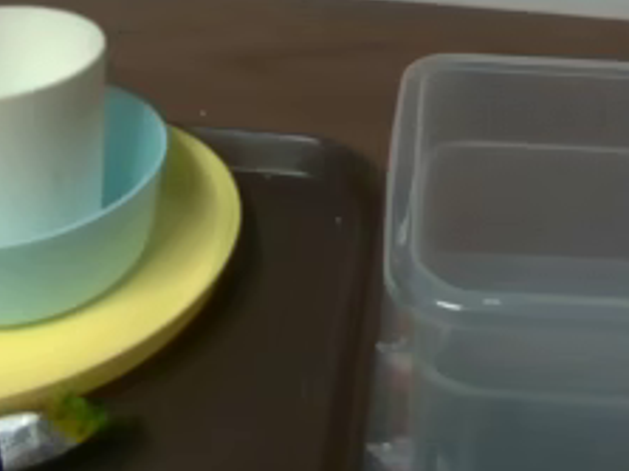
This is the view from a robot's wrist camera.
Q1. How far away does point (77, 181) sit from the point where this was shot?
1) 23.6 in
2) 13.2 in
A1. 2)

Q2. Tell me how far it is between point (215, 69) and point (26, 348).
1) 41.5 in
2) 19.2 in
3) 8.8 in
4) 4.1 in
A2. 3)

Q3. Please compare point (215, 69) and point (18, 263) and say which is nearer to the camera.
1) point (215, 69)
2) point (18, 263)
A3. 2)

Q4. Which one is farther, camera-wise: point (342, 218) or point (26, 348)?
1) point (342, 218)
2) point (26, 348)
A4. 1)

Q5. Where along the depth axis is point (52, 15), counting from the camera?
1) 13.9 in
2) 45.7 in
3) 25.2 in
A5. 1)

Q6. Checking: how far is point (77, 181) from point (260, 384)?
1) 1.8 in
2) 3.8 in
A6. 2)

